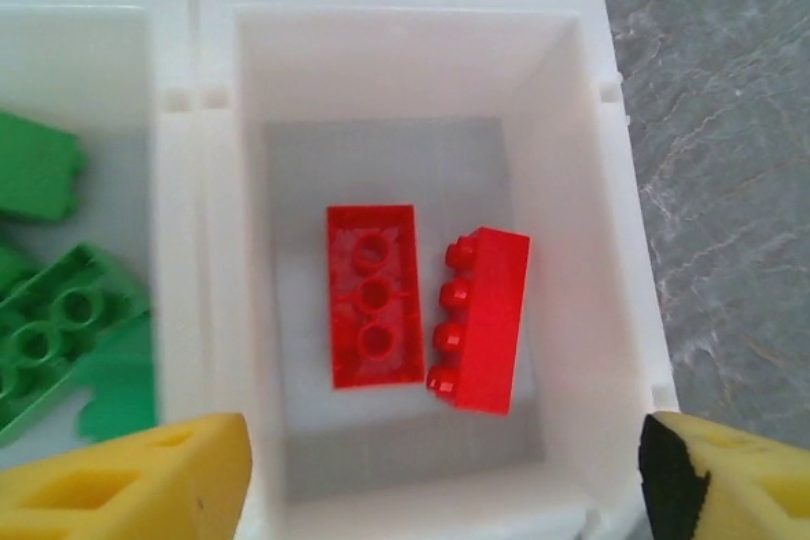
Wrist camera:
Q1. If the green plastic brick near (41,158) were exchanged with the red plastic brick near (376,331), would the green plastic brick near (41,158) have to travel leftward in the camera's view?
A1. no

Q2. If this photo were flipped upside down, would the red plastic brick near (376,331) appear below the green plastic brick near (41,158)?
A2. no

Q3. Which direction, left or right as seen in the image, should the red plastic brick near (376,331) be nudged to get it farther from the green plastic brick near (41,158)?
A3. right

